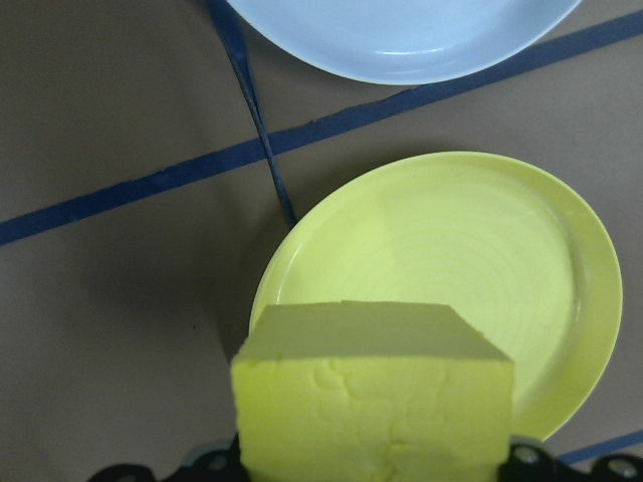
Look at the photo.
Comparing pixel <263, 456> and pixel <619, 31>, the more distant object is pixel <619, 31>.
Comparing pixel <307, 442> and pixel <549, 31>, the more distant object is pixel <549, 31>.
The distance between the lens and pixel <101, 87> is 21 cm.
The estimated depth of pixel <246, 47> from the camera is 20 cm.
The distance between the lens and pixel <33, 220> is 22 cm.
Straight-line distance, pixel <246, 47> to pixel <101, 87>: 7 cm.
